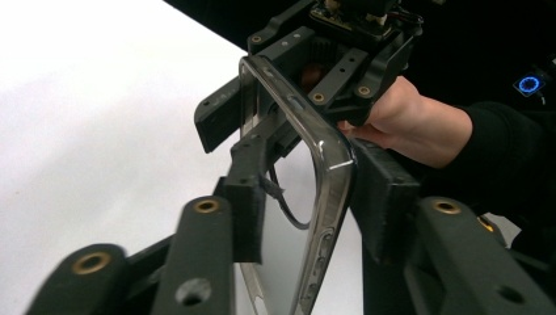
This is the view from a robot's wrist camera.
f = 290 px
Camera distance of pixel x=290, y=51? I need it in millimetres. Answer in JSON.

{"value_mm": 157}

Check which of pixel x=506, y=133 and the case located at x=328, y=171 is farther from the camera. Answer in JSON.

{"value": "pixel x=506, y=133"}

How far is the case located at x=328, y=171 to pixel x=514, y=209? I need it in millimetres. Answer in JSON.

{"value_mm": 348}

As seen in the photo, which lies farther from the camera: pixel x=57, y=284 or pixel x=514, y=209? Answer in JSON.

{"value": "pixel x=514, y=209"}

Which has the larger distance to the camera, pixel x=426, y=269 or pixel x=213, y=99? Answer in JSON.

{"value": "pixel x=213, y=99"}

